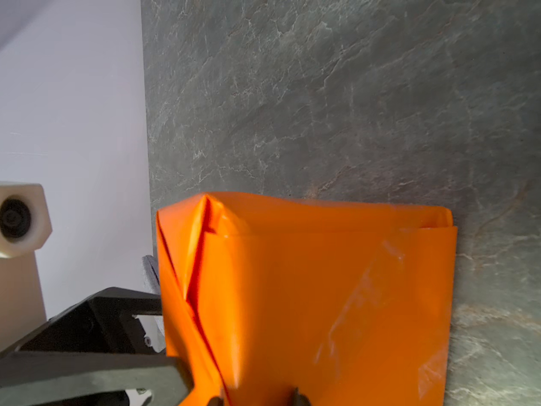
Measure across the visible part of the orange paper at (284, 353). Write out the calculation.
Actual size: about 14.3 cm
Edge pixels: (167, 353), (447, 353)
Size in pixels = 447 - 167 = 280 px
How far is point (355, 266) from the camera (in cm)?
10.2
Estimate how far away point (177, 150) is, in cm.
42.8
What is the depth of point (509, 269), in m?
0.135
